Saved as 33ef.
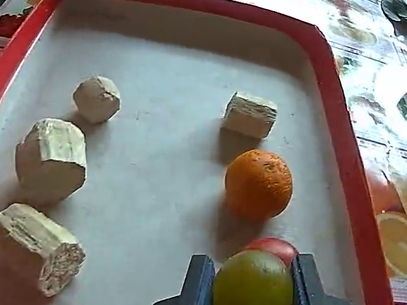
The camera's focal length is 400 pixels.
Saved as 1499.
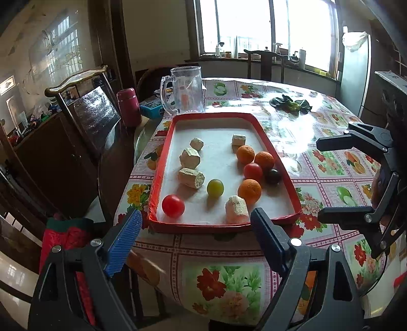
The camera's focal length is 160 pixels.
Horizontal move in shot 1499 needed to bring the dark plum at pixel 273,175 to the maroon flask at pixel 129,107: left.
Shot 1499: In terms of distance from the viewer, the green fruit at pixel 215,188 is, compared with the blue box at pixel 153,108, closer.
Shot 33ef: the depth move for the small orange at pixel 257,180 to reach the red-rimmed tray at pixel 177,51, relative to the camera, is farther
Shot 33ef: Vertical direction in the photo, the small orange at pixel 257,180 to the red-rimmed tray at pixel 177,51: up.
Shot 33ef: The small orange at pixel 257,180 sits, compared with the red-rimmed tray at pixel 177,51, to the right in the photo.
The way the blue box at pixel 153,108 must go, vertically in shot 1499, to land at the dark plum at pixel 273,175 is down.
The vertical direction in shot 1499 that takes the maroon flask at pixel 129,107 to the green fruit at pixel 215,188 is down.
